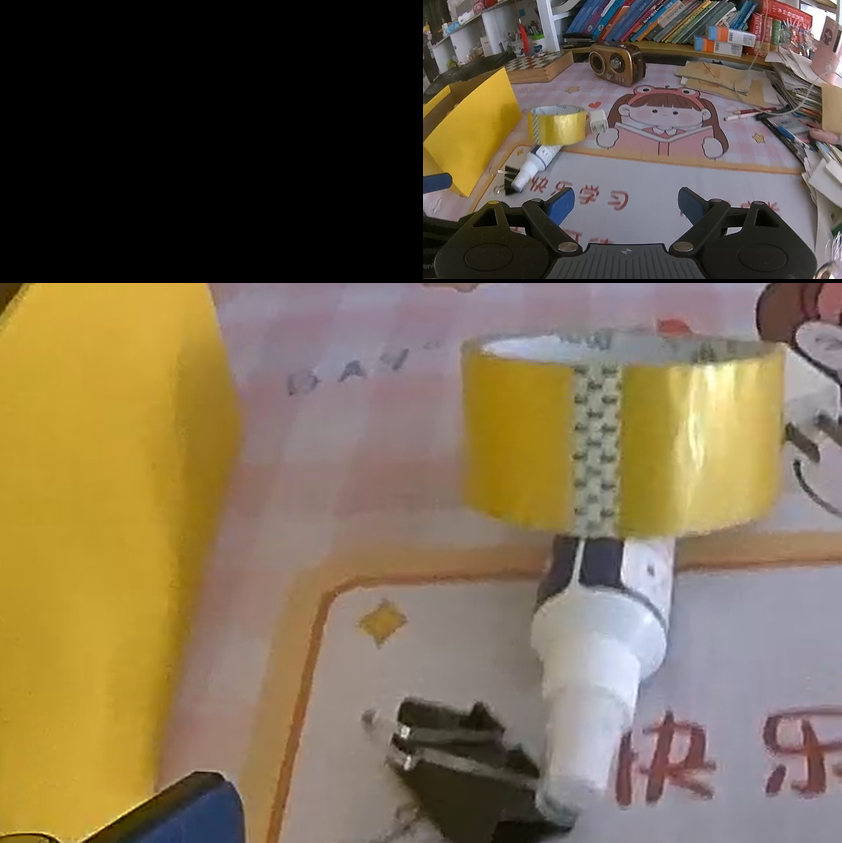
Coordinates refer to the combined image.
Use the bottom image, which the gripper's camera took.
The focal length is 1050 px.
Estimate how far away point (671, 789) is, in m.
0.24
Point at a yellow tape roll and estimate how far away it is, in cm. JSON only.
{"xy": [621, 434], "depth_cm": 24.6}
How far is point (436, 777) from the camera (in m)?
0.23
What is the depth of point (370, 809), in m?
0.23
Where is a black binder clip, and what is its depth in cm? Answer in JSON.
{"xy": [467, 783], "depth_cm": 22.1}
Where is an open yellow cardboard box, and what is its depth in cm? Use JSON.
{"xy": [17, 460], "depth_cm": 18.5}
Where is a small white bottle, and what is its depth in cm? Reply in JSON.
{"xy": [598, 647], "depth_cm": 23.4}
